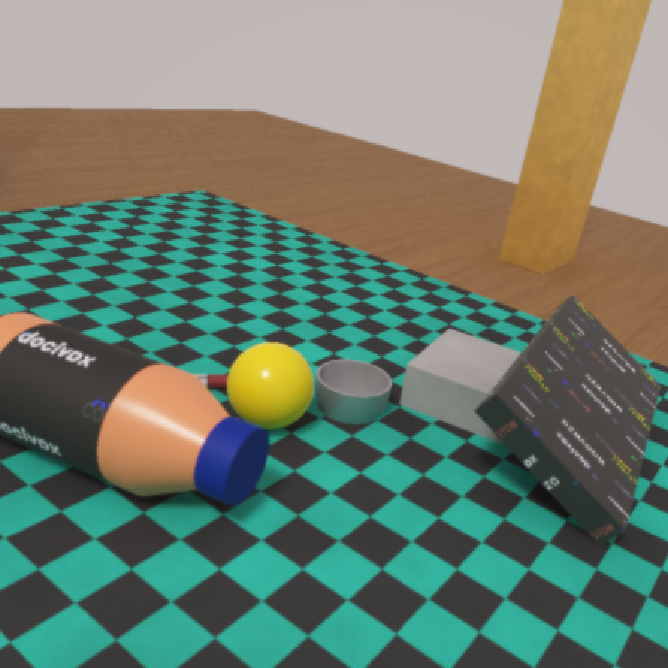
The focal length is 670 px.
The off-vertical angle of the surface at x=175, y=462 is 10 deg.
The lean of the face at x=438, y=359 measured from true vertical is 90 deg.
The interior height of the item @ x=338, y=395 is 0.6 inches.
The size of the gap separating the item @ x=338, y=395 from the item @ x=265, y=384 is 0.3 inches.
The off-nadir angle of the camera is 65 deg.
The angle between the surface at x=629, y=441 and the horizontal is 31 deg.
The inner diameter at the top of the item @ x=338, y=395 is 1.4 inches.
